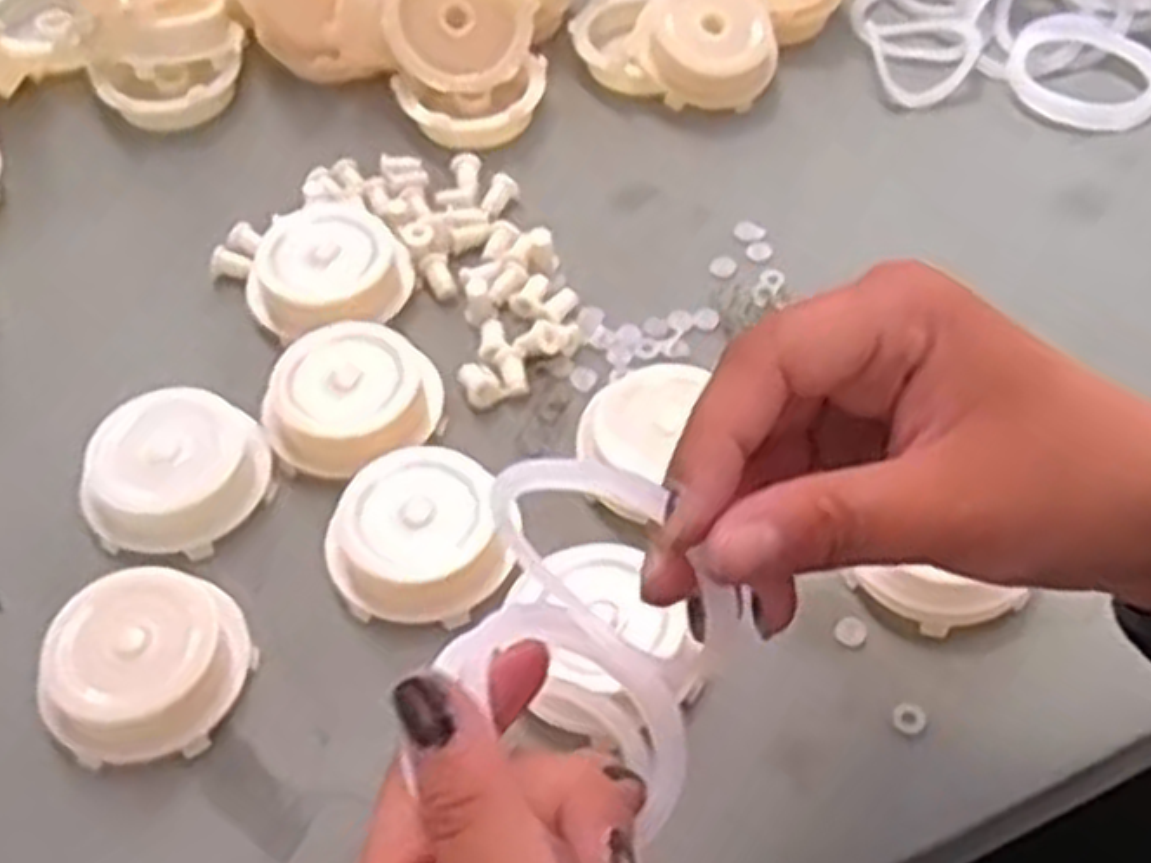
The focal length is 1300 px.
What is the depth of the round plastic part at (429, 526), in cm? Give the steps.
Edges: (323, 554), (510, 554)
Physical span: about 5.7 cm
Span in the image = 510 - 323 = 187 px
Distance = focal length * physical span / span in the image = 1300 * 5.7 / 187 = 39.6 cm
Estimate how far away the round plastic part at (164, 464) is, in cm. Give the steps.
Edges: (80, 474), (273, 474)
Physical span: about 6.0 cm
Span in the image = 273 - 80 = 193 px
Distance = focal length * physical span / span in the image = 1300 * 6.0 / 193 = 40.4 cm
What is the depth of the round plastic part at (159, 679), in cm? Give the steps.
Edges: (38, 664), (256, 664)
Physical span: about 6.1 cm
Span in the image = 256 - 38 = 218 px
Distance = focal length * physical span / span in the image = 1300 * 6.1 / 218 = 36.4 cm
